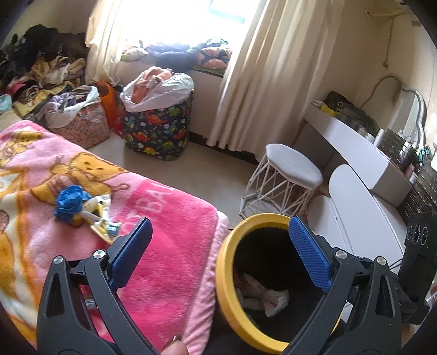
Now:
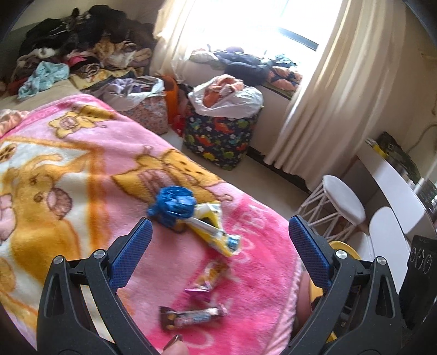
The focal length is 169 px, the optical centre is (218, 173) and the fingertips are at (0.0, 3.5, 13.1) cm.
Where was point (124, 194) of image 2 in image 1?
[38, 201]
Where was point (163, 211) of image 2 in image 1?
[58, 209]
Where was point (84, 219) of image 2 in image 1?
[14, 228]
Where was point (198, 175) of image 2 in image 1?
[98, 171]
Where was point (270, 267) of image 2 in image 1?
[166, 254]
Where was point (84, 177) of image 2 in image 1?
[14, 195]
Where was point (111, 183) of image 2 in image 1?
[30, 195]
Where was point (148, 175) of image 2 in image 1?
[54, 181]
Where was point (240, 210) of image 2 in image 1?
[135, 196]
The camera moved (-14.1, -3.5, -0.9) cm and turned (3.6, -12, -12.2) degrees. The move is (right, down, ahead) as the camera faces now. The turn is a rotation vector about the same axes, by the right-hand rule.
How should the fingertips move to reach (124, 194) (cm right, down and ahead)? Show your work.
In image 1: (38, 201)
Lens distortion: too large to triangulate
Estimated depth: about 23.6 cm
Right of the camera: about -14.9 cm
Down from the camera: about 3.2 cm
From the fingertips = (right, down, depth) - fingertips = (-14.9, 3.2, 23.6) - (0.0, 3.5, 13.1) = (-14.9, -0.3, 10.5) cm
Between the fingers? no
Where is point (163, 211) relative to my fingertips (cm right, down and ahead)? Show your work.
In image 1: (58, 209)
Lens distortion: too large to triangulate
Estimated depth: about 23.4 cm
Right of the camera: about -8.1 cm
Down from the camera: about 5.6 cm
From the fingertips = (right, down, depth) - fingertips = (-8.1, 5.6, 23.4) - (0.0, 3.5, 13.1) = (-8.1, 2.1, 10.3) cm
Between the fingers? no
